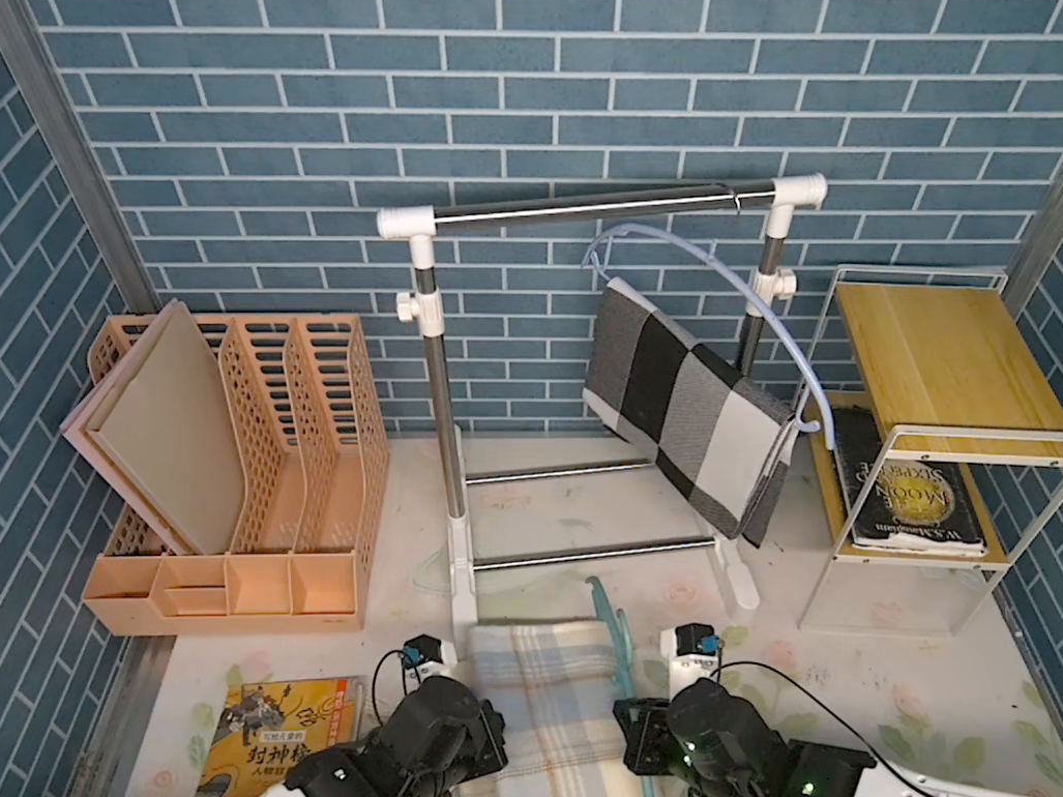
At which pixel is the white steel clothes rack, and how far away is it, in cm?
(461, 559), 103.2 cm
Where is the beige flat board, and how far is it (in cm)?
(171, 444), 103.6 cm
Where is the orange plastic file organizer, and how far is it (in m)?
(308, 475), 1.042 m
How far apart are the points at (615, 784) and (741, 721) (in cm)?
25.8
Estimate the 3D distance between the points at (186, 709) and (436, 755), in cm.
45.6
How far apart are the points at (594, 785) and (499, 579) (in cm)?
34.3
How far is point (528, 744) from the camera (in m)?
0.814
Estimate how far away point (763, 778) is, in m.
0.609
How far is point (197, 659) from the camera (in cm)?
97.6
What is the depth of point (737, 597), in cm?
99.3
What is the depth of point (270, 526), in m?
1.121
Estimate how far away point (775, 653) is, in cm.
99.7
